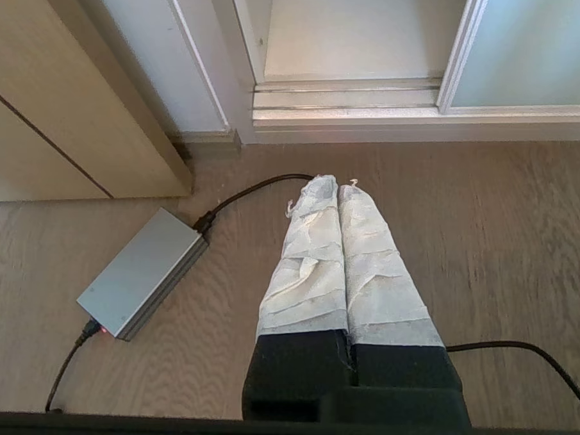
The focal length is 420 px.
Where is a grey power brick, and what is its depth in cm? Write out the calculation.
Location: (143, 272)
Edge pixels: (99, 324), (184, 223)
Apparent size = sqrt((184 - 99)**2 + (324 - 223)**2) = 132 px
Actual size ~ 20.7 cm
Distance = focal length * actual size / apparent size = 420 * 20.7 / 132 = 65.9 cm
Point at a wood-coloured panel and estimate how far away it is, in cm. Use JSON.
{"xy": [11, 101], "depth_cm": 52.9}
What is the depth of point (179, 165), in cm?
72.8
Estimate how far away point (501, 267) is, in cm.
71.2
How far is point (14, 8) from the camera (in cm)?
40.0
